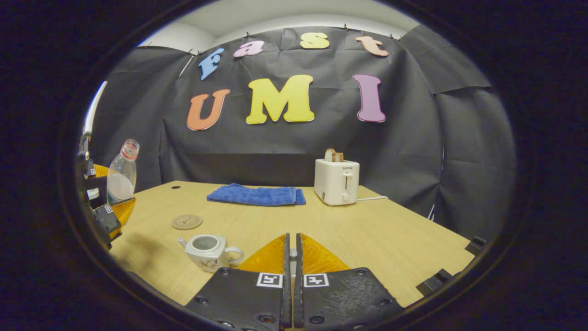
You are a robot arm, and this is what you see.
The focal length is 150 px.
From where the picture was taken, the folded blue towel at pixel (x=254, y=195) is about 53 centimeters away.
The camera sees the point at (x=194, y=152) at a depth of 73 centimeters.
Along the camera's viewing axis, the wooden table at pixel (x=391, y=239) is 25 centimeters out.
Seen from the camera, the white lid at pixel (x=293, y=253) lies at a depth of 10 centimeters.
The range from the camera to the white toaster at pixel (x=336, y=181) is 48 centimeters.
